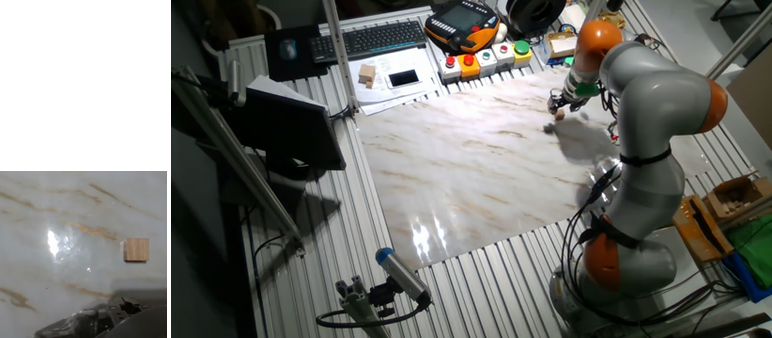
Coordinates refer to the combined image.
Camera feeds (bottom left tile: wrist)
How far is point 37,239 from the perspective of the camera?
0.316 m

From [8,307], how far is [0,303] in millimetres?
12

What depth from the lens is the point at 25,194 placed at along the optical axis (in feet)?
1.052

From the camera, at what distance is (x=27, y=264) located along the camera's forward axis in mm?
314

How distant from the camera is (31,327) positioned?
0.309m

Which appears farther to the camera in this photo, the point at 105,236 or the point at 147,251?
the point at 105,236

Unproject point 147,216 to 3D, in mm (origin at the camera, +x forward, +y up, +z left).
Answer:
(315, 57, -97)

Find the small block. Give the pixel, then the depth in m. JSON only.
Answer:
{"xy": [136, 249], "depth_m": 0.283}

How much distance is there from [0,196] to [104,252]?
0.584 ft

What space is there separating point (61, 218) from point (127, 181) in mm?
115

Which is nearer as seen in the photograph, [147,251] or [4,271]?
[147,251]

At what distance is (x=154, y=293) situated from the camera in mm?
308

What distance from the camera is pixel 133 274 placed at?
0.310 m

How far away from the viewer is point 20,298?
0.312 m

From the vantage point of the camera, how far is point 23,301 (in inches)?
12.26

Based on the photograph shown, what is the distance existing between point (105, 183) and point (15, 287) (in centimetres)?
20.6

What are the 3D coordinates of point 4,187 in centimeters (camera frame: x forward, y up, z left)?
(32.2, 10.2, 12.0)

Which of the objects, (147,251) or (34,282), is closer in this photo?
(147,251)
